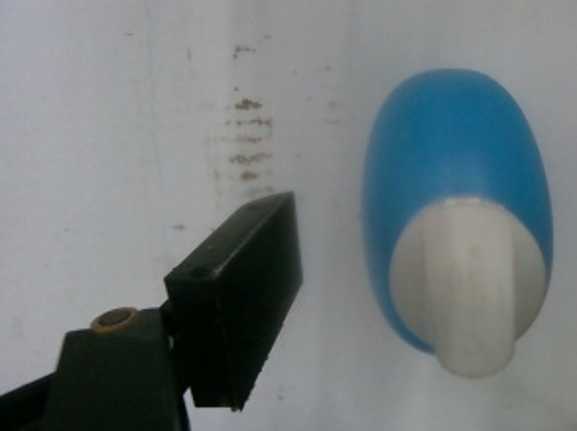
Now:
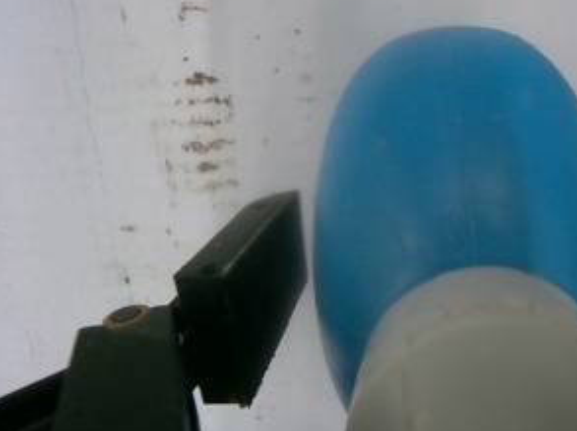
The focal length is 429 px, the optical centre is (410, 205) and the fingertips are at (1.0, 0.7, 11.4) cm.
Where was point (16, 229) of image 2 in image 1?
[86, 227]
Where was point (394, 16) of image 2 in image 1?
[405, 59]
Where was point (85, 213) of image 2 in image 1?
[144, 214]
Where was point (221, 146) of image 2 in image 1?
[261, 159]
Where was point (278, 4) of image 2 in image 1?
[312, 47]
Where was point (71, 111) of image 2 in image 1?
[141, 129]
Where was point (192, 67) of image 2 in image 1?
[241, 96]
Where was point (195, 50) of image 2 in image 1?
[245, 82]
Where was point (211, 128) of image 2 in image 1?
[253, 144]
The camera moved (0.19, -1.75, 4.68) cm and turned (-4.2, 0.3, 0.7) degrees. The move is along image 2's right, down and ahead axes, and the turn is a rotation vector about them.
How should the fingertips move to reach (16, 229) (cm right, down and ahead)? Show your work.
Same point in image 1: (86, 227)
Lens distortion: small
Without the rotation = (86, 227) rotated by (4.2, -0.3, -0.7) degrees = (83, 200)
Shift in x = 83 − 16 = 67 px
Pixels from centre = 83 − 410 = -327 px
Depth = (focal length × move right − pixels from centre × move ahead) / shift = (429 × 0.19 − (-327) × 4.68) / 67 = (81.51 − (-1530.36)) / 67 = 1611.87 / 67 = 24.1 cm
Right of the camera ≈ -22.4 cm
Down from the camera ≈ 1.4 cm
Offset = (right, down, depth) − fingertips = (-22.4, 1.4, 24.1) − (1.0, 0.7, 11.4) = (-23.4, 0.7, 12.7) cm
Would closing now pinch that exact spot? no
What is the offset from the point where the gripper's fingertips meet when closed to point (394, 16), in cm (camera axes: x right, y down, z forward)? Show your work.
Same point in image 1: (405, 59)
Lens distortion: small
Without the rotation = (405, 59) rotated by (4.2, -0.3, -0.7) degrees = (401, 23)
Shift in x = 401 − 394 = 7 px, too small to triangulate
Depth ≈ 20.8 cm
Right of the camera = (x − centre x) × depth / focal length = (394 − 410) × 20.8 / 429 = -0.8 cm
Down from the camera = (y − centre y) × depth / focal length = (16 − 205) × 20.8 / 429 = -9.2 cm
Offset = (right, down, depth) − fingertips = (-0.8, -9.2, 20.8) − (1.0, 0.7, 11.4) = (-1.8, -9.9, 9.4) cm
Would closing now pinch that exact spot? no
